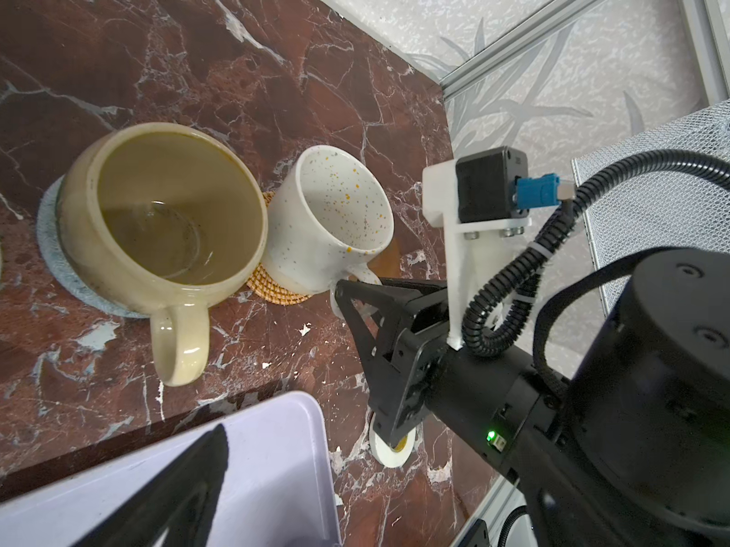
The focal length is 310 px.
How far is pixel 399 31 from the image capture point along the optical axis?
0.535 meters

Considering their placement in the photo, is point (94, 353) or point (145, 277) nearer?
point (145, 277)

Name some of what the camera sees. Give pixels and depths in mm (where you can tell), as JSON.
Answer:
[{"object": "tray", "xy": [275, 455], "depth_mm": 269}, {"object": "rattan coaster", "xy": [277, 290]}, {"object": "grey-blue coaster", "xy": [47, 246], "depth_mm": 190}]

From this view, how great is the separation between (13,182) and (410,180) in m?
0.427

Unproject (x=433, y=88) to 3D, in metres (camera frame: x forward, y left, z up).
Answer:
(0.602, -0.136, 0.341)

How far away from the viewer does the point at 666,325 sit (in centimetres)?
7.8

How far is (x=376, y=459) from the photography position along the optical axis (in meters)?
0.351

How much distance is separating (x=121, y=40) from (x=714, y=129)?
2.201ft

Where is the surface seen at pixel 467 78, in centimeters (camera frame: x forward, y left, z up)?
(64.1, -21.7, 38.4)

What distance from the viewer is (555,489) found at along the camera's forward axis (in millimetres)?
75

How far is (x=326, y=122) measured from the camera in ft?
1.246

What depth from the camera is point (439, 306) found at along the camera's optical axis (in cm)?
18.0

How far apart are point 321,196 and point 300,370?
6.20 inches

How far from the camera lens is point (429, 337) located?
14.8cm

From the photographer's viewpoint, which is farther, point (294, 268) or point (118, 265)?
point (294, 268)

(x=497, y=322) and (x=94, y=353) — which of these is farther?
(x=94, y=353)

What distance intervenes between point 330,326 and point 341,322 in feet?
0.055

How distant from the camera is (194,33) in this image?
0.281 meters
